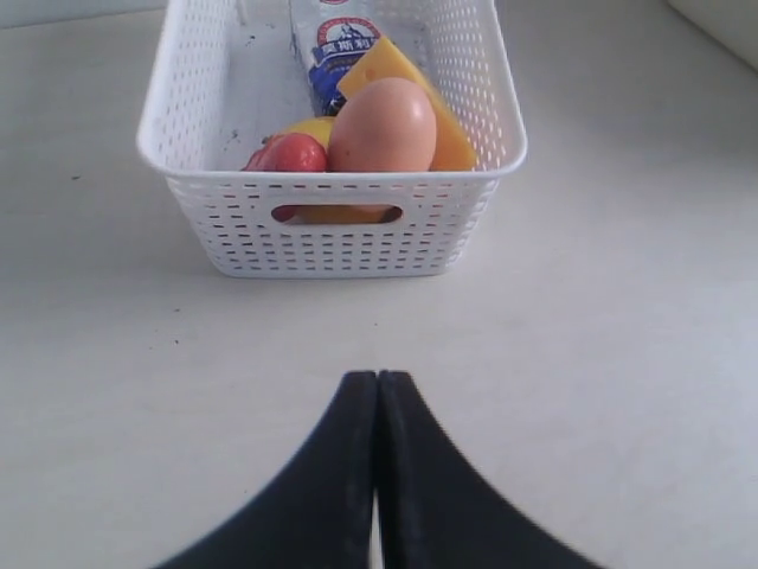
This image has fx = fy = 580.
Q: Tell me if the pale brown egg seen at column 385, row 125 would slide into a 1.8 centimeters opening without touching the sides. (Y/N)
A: N
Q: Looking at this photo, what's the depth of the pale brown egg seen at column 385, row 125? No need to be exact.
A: 9 inches
